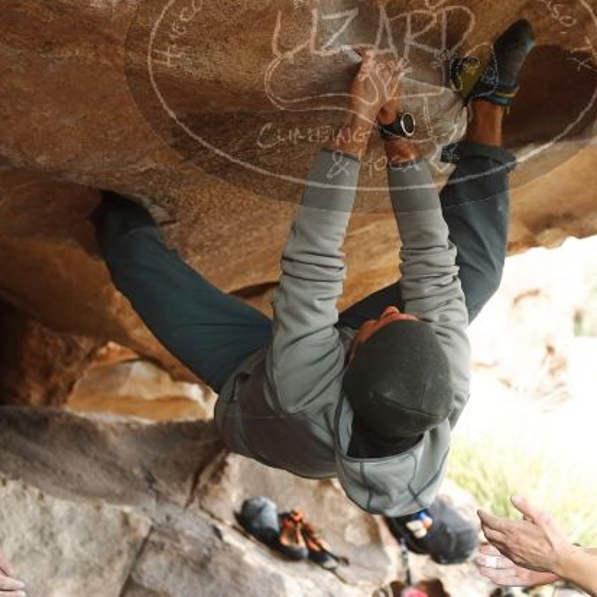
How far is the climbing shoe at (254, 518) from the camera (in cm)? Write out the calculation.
Edge pixels: (267, 497), (267, 547)
Actual span parallel to the image plane ≈ 17.1 cm
Apparent span = 547 − 497 = 50 px
Focal length ≈ 1140 px
Depth = focal length × actual span ÷ apparent span = 1140 × 17.1 ÷ 50 = 389.9 cm
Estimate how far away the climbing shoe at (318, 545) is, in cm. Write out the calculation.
Edge pixels: (294, 510), (344, 563)
Actual span parallel to the image plane ≈ 25.2 cm
Apparent span = √((344 − 294)² + (563 − 510)²) = 73 px
Depth = focal length × actual span ÷ apparent span = 1140 × 25.2 ÷ 73 = 393.5 cm
